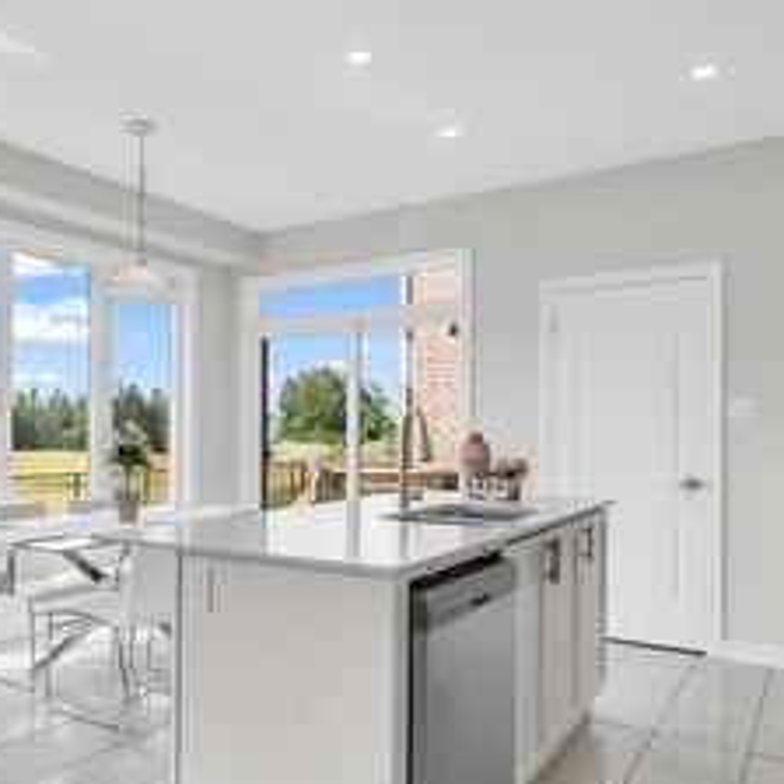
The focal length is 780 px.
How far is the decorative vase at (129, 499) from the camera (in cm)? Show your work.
Edges: (127, 468), (124, 524)
Real size ≈ 27.0 cm
Size in pixels = √((127 - 124)² + (524 - 468)²) = 56 px
Depth = focal length · real size / size in pixels = 780 · 27.0 / 56 = 376.1 cm
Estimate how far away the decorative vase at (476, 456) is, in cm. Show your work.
Edges: (474, 430), (474, 490)
Real size ≈ 23.6 cm
Size in pixels = 490 - 430 = 60 px
Depth = focal length · real size / size in pixels = 780 · 23.6 / 60 = 306.8 cm
